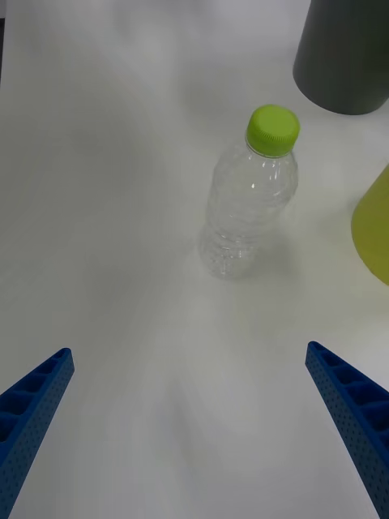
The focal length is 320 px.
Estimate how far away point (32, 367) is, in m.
0.311
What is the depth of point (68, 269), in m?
0.354
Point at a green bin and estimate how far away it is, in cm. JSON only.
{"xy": [375, 231], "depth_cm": 35.7}
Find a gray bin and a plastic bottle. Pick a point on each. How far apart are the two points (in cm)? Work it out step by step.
Gray bin: pixel (344, 53), depth ≈ 40.6 cm
Plastic bottle: pixel (247, 203), depth ≈ 22.9 cm
Difference in the image plane ≈ 27.7 cm
Depth difference = 40.6 − 22.9 = 17.7 cm
Straight-line distance = √(difference in the image plane² + depth difference²) = √(27.7² + 17.7²) = 32.9 cm
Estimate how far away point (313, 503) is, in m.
0.292
